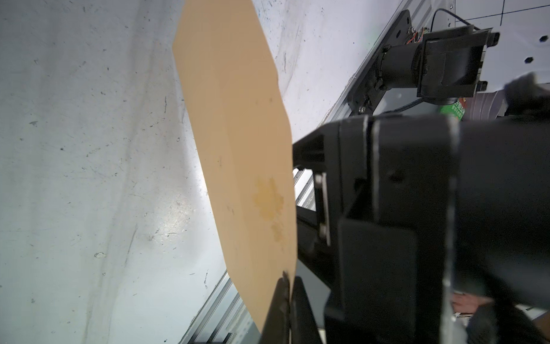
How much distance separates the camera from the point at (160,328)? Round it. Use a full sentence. The point at (160,328) sits 10 in from the camera.
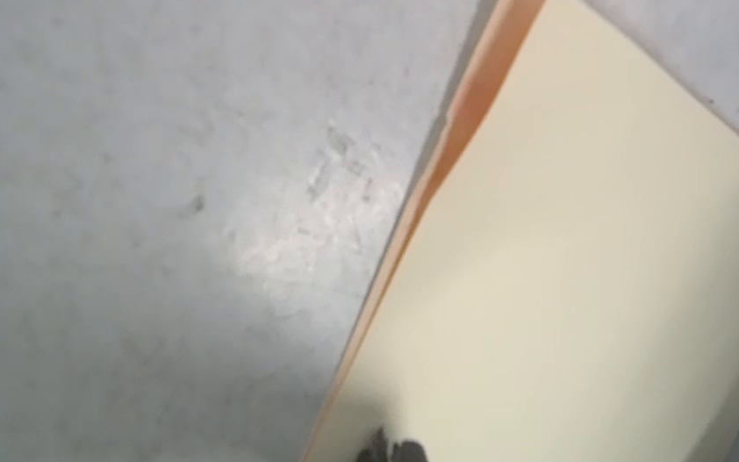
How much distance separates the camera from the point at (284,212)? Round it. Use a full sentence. The point at (284,212) sits 3 in from the camera.
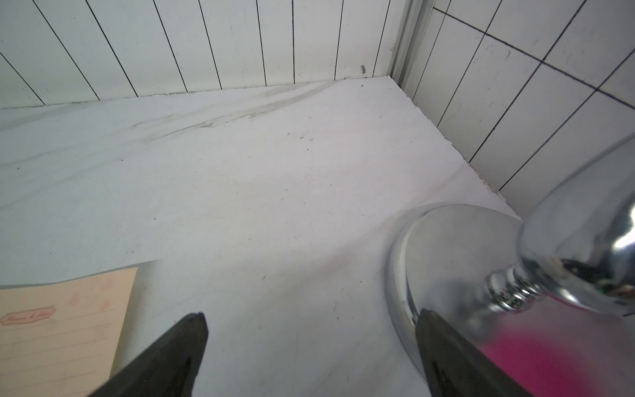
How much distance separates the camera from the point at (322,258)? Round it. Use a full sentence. The point at (322,258) sits 7 in from the camera.
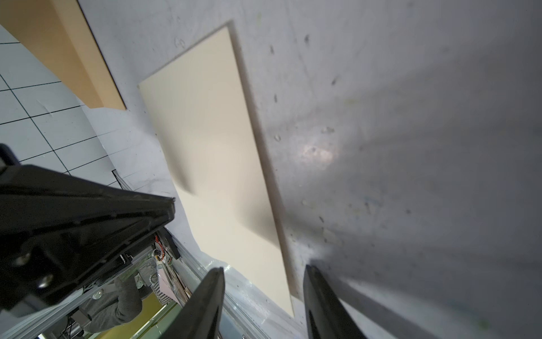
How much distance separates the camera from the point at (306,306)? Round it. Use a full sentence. The point at (306,306) sits 4 in from the camera.
